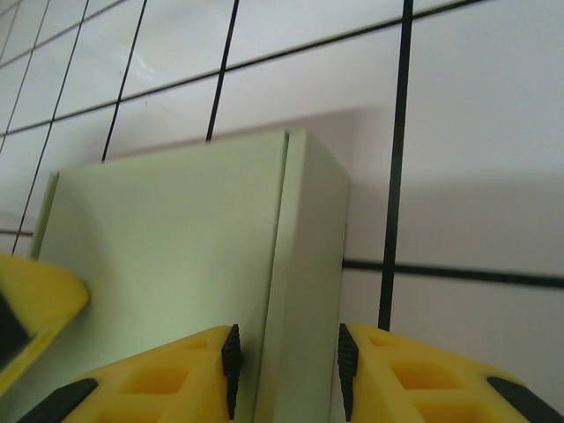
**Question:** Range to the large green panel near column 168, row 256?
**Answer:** The depth is 0.118 m.

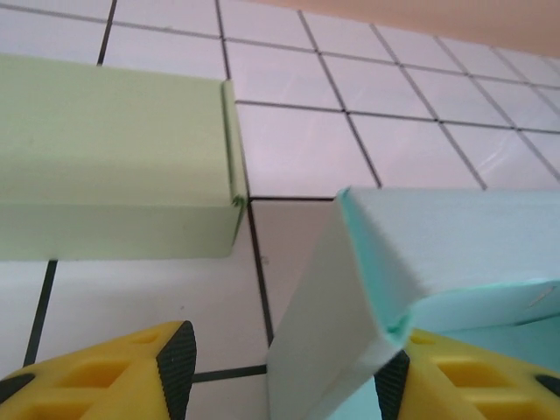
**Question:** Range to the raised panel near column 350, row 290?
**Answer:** The depth is 0.079 m.

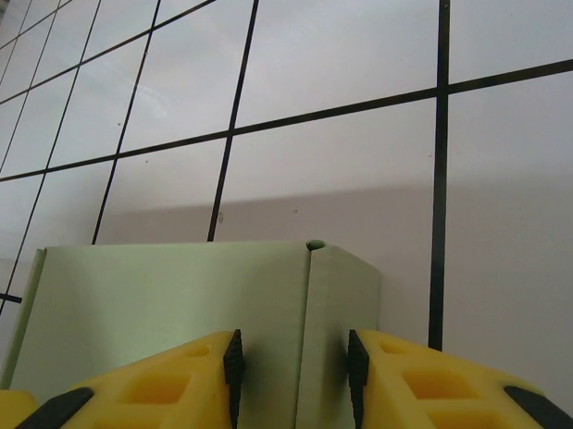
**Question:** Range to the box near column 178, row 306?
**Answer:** The depth is 0.111 m.

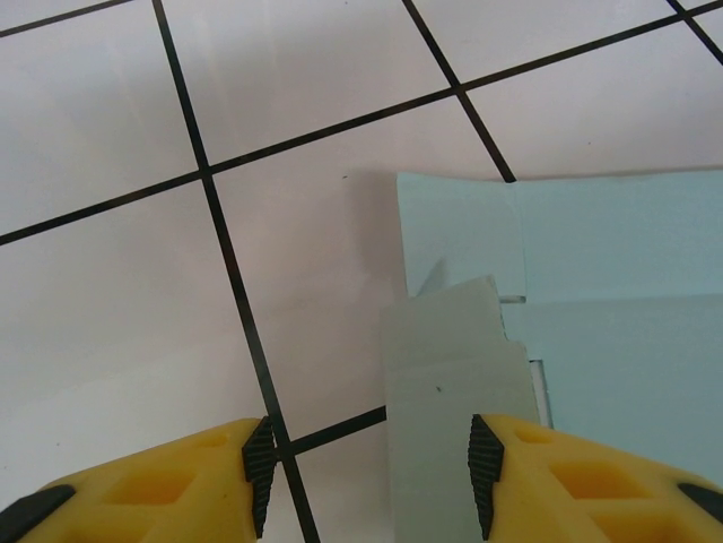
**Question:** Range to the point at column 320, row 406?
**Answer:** The depth is 0.131 m.

